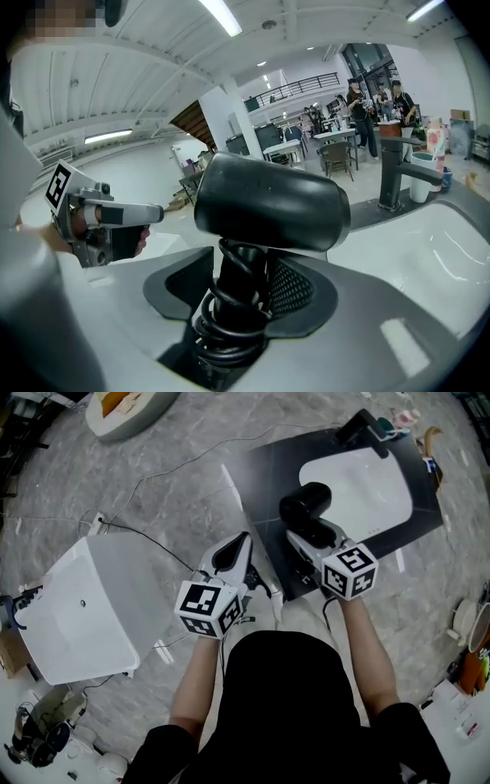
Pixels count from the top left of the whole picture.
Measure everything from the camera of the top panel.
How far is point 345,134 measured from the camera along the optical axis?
5.300 feet

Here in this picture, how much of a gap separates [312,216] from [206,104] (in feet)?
11.910

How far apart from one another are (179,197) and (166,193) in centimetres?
62.2

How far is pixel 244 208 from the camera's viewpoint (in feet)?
0.257

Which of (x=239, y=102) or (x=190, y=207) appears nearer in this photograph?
(x=239, y=102)

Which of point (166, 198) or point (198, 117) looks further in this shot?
point (166, 198)

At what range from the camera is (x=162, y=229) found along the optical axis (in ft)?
8.460

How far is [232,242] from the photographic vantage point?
0.090 m

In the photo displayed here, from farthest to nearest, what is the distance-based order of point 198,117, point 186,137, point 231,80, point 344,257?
point 186,137 > point 198,117 > point 231,80 > point 344,257

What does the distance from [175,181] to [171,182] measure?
0.147m

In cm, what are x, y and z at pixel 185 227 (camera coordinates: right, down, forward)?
(-121.4, 64.7, 232.0)

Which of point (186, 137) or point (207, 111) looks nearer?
point (207, 111)

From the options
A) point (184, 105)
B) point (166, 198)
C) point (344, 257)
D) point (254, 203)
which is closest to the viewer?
point (254, 203)

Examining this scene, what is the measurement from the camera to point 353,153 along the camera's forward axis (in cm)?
194.1

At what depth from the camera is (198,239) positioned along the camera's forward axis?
70.32 inches

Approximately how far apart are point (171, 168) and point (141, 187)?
1.463m

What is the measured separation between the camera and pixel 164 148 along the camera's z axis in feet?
13.585

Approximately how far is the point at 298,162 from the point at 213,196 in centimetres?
274.7

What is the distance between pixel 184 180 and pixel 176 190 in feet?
6.479

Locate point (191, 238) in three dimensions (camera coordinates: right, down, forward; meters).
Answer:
(-0.883, 0.721, 1.863)

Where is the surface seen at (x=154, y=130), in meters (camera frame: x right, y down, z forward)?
(-2.989, -2.149, 3.125)

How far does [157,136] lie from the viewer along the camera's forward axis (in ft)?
11.301

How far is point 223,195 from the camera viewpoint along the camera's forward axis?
78mm
